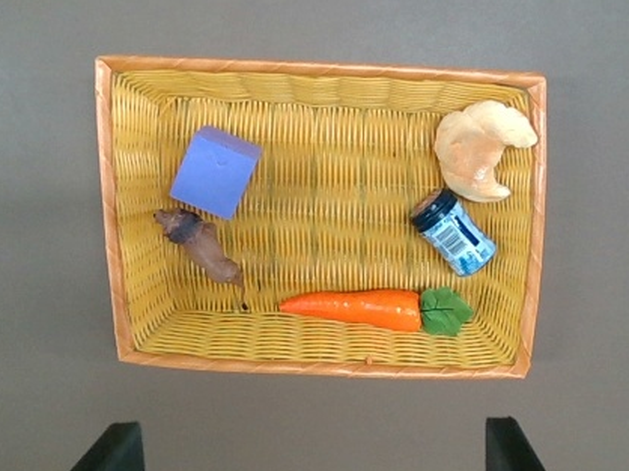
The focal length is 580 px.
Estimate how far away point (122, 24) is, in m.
0.557
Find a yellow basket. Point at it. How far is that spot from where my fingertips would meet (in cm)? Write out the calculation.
Where the fingertips would meet: at (317, 428), depth: about 16.4 cm
Yellow basket: at (343, 134), depth: about 56.9 cm
Ahead = object depth - fingertip depth = 56.9 - 16.4 = 40.5 cm
Right of the fingertips: about -0.1 cm
Down from the fingertips: about -13.9 cm
Total distance = sqrt(ahead^2 + right^2 + down^2) = sqrt(40.5^2 + (-0.1)^2 + (-13.9)^2) = 42.8 cm
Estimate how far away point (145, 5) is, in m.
0.554
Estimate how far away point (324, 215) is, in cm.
58.6
